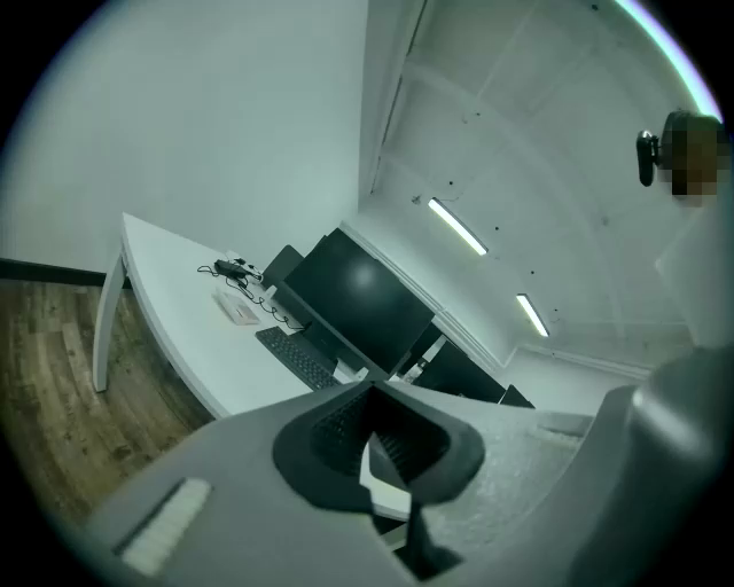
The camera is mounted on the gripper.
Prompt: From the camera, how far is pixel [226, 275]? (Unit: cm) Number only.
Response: 52.6

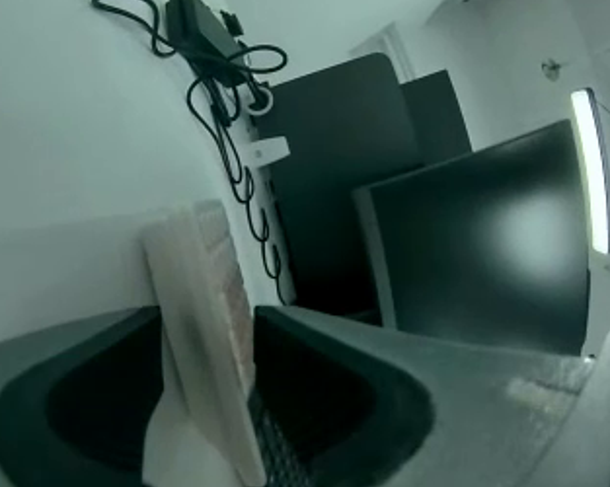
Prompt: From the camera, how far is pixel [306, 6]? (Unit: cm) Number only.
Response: 133.7

